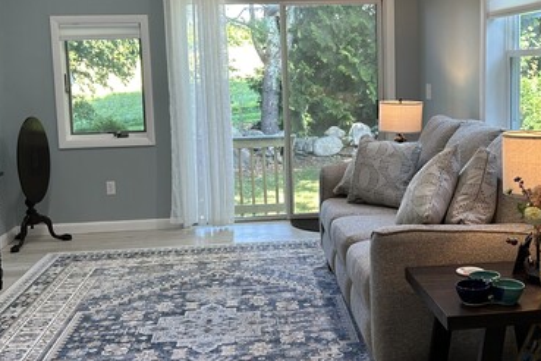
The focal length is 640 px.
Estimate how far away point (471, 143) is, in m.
3.447
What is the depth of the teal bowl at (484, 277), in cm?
221.1
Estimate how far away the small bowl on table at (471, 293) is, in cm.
204.3
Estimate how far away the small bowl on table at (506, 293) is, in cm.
205.3
